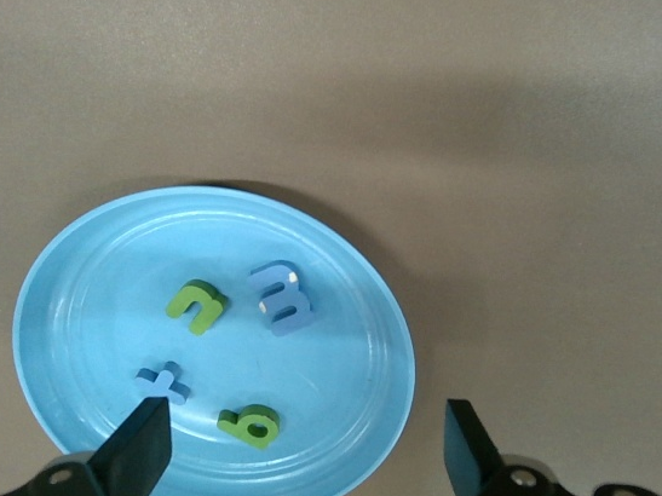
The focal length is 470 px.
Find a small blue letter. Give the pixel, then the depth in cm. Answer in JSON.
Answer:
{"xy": [162, 380], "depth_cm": 25.4}

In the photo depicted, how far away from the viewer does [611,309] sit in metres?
0.24

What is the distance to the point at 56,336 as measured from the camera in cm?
24.4

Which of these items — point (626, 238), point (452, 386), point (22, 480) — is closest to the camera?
point (626, 238)

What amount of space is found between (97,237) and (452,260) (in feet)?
0.57

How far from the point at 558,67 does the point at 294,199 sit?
0.433ft

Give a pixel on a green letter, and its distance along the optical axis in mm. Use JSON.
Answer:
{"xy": [199, 290], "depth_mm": 232}

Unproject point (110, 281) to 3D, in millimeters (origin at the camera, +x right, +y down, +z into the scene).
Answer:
(-112, 17, 239)

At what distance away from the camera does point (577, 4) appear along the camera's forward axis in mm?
194

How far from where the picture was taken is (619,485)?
0.327 feet

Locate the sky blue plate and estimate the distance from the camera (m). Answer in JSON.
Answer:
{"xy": [68, 267], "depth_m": 0.227}

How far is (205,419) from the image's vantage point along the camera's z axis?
27.1cm

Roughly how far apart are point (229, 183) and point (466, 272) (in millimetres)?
126

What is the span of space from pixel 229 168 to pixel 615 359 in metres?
0.23

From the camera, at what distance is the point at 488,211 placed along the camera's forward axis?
22.7 centimetres

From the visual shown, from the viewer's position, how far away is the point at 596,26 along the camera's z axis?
19.7 cm

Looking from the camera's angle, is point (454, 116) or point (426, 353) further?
point (426, 353)

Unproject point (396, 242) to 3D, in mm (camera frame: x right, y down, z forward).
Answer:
(33, -3, 233)

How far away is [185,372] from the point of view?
0.26m
